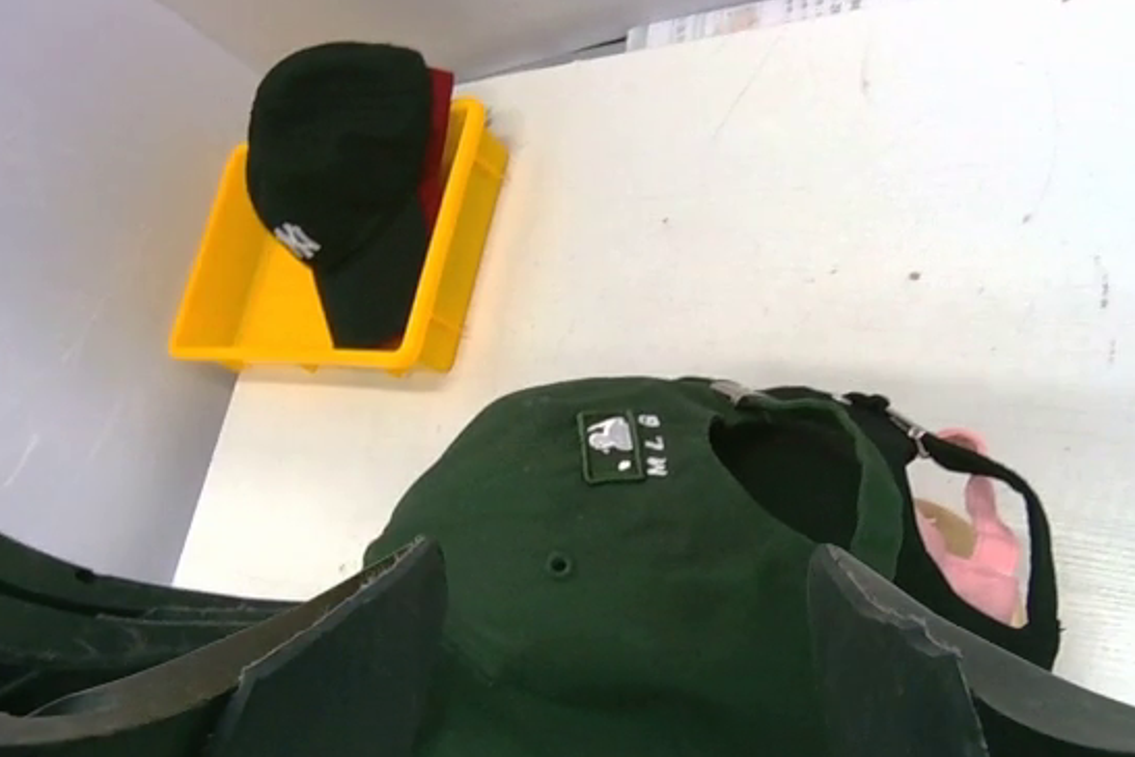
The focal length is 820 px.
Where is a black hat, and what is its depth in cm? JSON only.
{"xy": [341, 108], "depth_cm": 66.8}
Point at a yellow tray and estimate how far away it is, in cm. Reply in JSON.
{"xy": [250, 310], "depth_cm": 89.3}
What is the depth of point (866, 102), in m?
0.577
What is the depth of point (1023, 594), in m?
0.290
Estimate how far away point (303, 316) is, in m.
0.842
